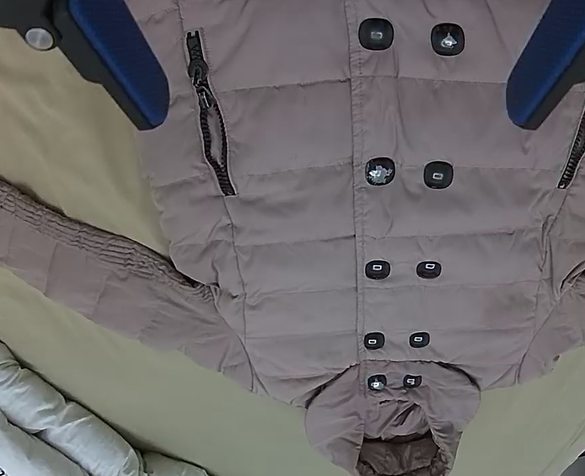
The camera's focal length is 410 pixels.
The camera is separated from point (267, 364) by 53.5 cm.
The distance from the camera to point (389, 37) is 27.7 cm.
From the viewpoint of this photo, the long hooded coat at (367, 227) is 38.3 cm away.
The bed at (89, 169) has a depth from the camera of 38.3 cm.
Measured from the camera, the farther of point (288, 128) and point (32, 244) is point (32, 244).
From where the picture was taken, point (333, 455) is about 60.0 cm away.
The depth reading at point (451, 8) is 25.5 cm.
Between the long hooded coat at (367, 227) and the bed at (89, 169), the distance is 28.6 cm.
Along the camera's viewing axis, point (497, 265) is 39.5 cm out.
